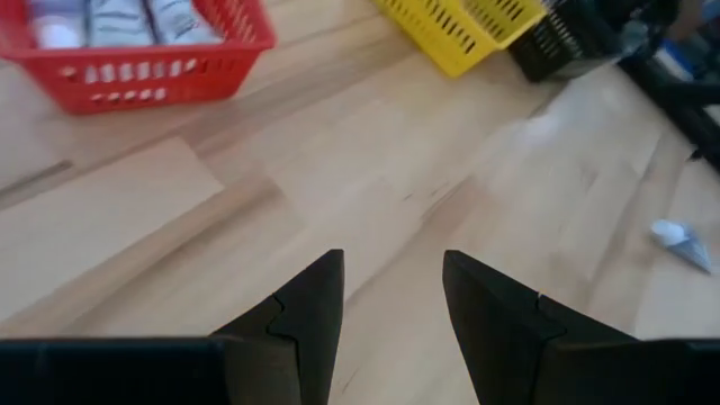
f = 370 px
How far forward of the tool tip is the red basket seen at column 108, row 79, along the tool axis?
Approximately 8.0 cm.

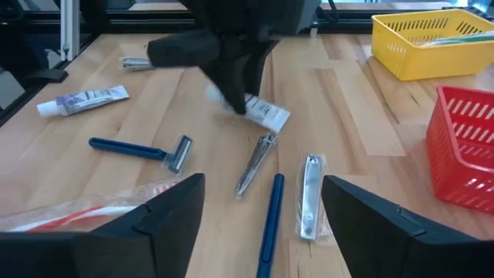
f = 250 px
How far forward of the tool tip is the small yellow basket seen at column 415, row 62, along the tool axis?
Approximately 24.5 cm.

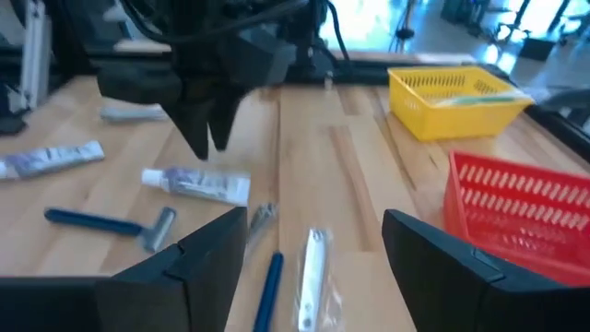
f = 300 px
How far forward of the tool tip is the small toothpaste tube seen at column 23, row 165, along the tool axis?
Approximately 17.6 cm.

